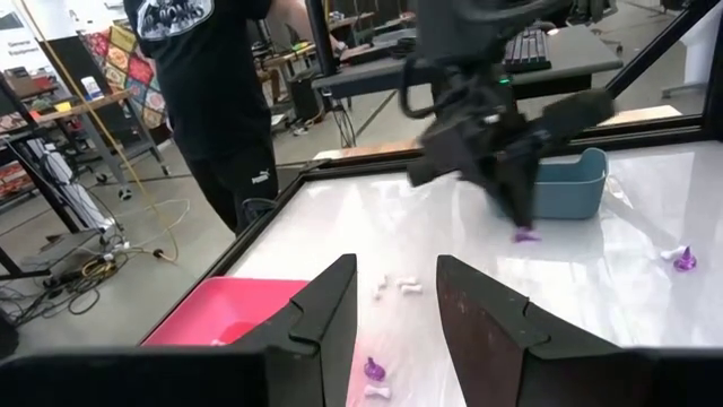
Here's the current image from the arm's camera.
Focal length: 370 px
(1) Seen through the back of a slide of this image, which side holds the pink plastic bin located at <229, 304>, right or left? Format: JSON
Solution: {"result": "right"}
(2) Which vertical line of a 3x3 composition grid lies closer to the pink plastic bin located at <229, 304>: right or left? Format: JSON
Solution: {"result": "left"}
